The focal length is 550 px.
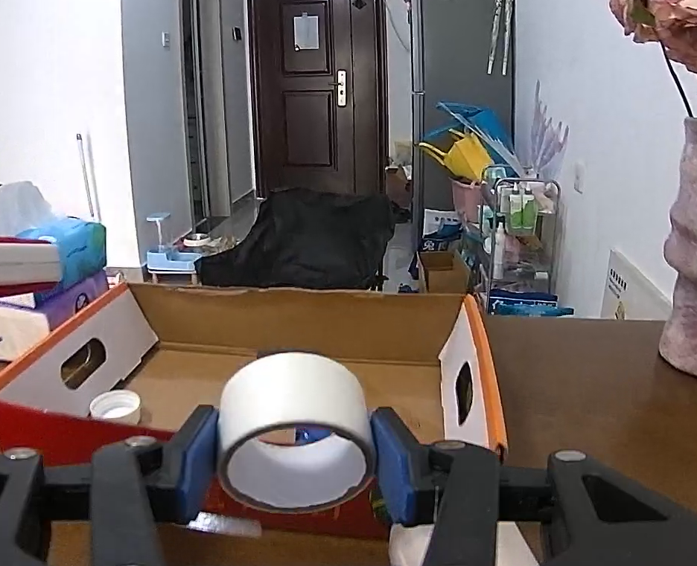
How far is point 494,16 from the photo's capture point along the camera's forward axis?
2.715 m

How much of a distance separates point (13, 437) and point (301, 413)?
0.957ft

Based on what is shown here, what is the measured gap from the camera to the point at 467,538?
6.7cm

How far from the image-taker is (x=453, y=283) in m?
2.293

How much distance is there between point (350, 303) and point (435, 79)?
269.1 centimetres

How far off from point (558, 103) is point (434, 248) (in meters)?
1.047

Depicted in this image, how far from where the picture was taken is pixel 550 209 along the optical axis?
193.7 cm

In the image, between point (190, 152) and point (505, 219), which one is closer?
point (505, 219)

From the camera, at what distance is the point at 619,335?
0.574 meters

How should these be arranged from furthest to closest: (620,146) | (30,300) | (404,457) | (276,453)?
(620,146)
(30,300)
(276,453)
(404,457)

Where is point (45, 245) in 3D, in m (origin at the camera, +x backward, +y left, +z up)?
(-0.252, 0.153, 0.020)

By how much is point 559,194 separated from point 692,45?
1819 millimetres

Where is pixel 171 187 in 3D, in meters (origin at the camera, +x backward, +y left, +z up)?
(-3.284, 1.088, 0.595)

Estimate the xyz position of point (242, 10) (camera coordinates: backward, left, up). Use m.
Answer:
(-4.340, 0.876, 2.377)

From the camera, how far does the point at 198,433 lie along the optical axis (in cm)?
11.7

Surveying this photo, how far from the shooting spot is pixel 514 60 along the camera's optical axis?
2.773m

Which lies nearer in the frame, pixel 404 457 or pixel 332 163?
pixel 404 457

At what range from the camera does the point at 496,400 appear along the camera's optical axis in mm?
322

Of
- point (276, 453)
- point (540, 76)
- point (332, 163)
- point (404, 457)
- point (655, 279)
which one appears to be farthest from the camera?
point (332, 163)

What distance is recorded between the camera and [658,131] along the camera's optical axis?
3.708 feet

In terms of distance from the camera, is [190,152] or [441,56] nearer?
[441,56]

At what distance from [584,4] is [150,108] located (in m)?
2.355

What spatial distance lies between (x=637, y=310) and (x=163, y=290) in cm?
114.0
